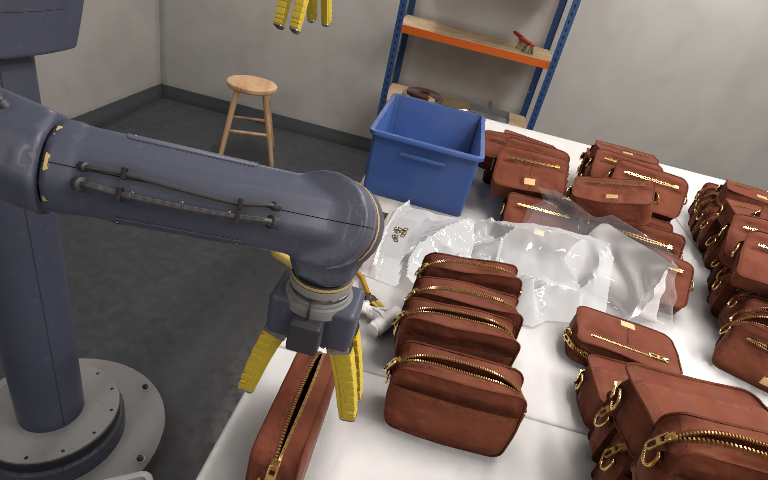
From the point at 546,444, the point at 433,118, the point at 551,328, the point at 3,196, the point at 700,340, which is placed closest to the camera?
the point at 3,196

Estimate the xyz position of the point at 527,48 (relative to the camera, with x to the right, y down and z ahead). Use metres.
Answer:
(0.778, -1.039, 2.752)

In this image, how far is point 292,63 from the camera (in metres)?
3.44

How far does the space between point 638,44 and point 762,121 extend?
3.012 feet

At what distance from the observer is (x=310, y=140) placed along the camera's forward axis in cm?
360.5

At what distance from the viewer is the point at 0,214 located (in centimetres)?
94.1

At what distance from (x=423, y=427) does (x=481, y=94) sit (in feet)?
9.61

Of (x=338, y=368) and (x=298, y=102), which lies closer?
(x=338, y=368)

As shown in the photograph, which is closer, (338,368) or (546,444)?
(338,368)

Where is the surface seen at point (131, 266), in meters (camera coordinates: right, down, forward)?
(-1.030, 0.108, 2.068)

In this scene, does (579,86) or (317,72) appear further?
(317,72)

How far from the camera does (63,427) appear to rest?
128.2cm

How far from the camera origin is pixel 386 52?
10.816ft

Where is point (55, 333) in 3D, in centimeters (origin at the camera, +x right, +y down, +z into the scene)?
(-73.8, 21.0, 113.9)

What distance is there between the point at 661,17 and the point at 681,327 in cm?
251.9

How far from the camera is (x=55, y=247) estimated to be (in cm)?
105.9

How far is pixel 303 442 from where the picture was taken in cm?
55.6

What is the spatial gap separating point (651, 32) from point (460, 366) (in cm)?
302.5

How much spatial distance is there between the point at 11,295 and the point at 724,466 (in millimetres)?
1223

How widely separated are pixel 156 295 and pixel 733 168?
3461 mm

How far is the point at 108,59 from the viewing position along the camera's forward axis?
3.06 meters

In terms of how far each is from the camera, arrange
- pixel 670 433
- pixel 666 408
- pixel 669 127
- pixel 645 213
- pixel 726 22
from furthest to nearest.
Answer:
pixel 669 127
pixel 726 22
pixel 645 213
pixel 666 408
pixel 670 433

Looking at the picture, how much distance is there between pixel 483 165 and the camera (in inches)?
60.60
